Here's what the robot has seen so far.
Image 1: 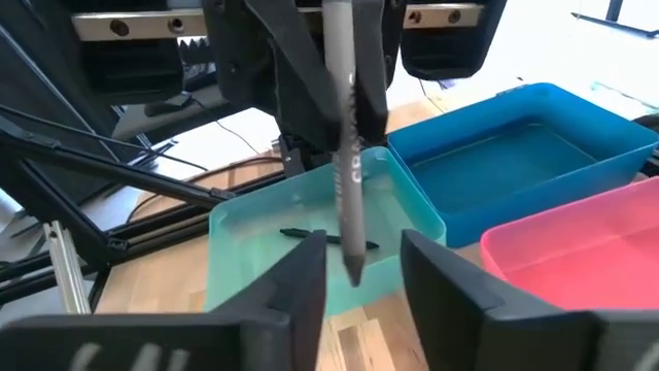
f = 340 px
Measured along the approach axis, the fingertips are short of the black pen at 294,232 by 317 mm.
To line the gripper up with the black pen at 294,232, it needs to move 69 mm to the left.
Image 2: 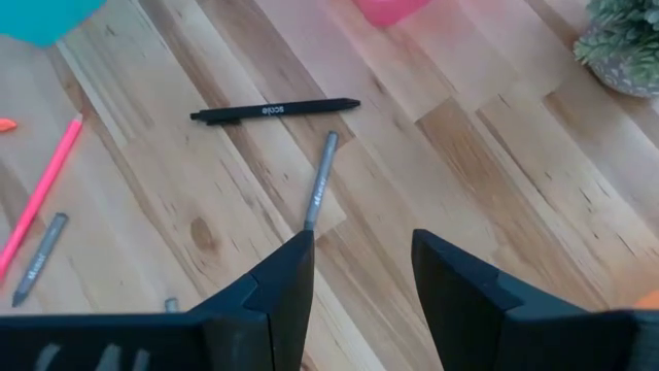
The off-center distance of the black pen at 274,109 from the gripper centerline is 63 mm to the left.
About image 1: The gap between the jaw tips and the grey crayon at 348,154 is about 31 mm.
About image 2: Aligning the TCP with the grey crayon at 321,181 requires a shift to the left.
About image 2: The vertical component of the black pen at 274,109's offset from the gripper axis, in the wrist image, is 17 mm up.
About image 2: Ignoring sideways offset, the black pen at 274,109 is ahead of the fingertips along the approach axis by 188 mm.
